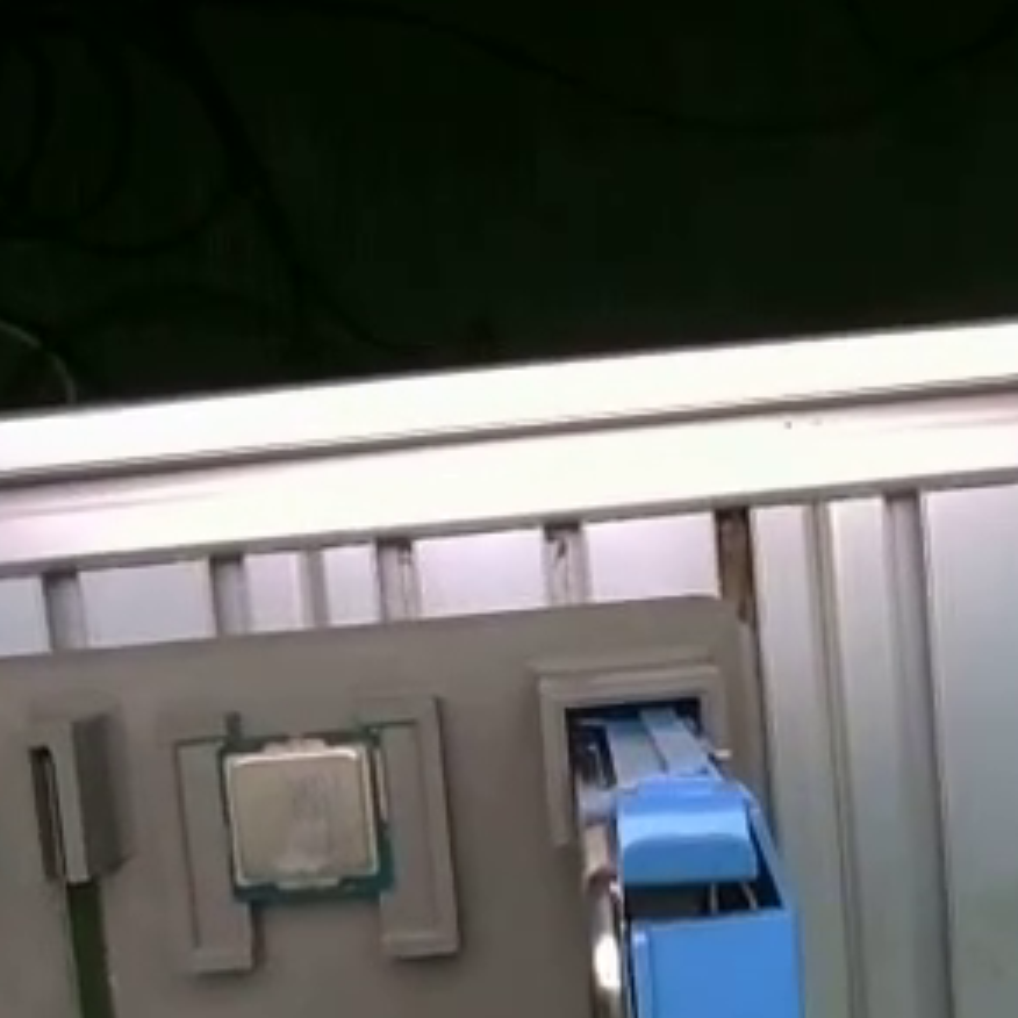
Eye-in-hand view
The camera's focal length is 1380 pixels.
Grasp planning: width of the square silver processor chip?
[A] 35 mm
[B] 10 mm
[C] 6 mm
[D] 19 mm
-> A
